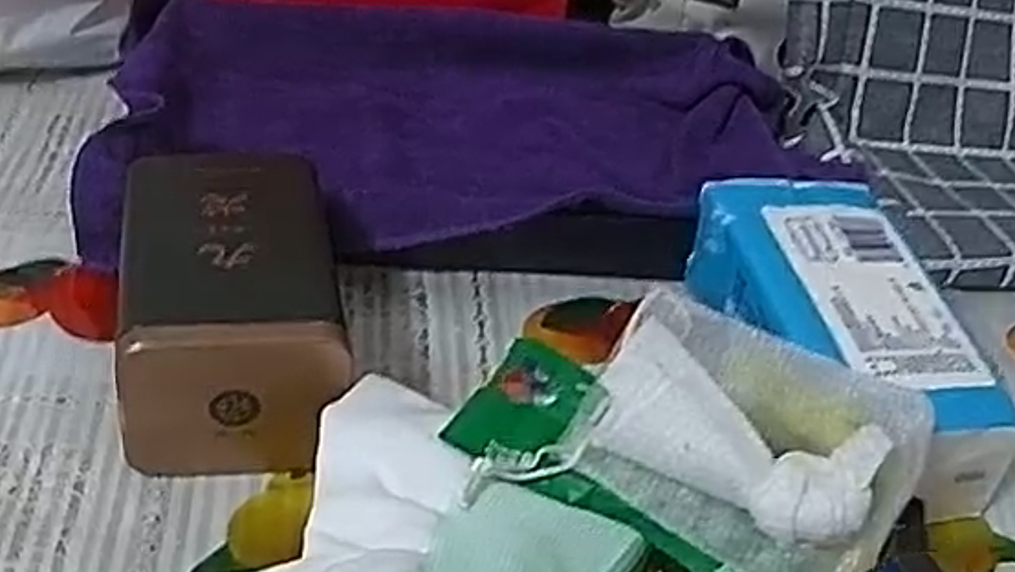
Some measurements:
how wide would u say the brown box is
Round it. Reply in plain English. From the image, the width of the brown box is estimated at 8 centimetres.
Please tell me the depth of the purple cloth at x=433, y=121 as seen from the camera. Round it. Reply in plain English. From where the picture was taken, the purple cloth at x=433, y=121 is about 61 centimetres away.
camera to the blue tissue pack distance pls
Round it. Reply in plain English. The camera sees the blue tissue pack at a depth of 44 centimetres.
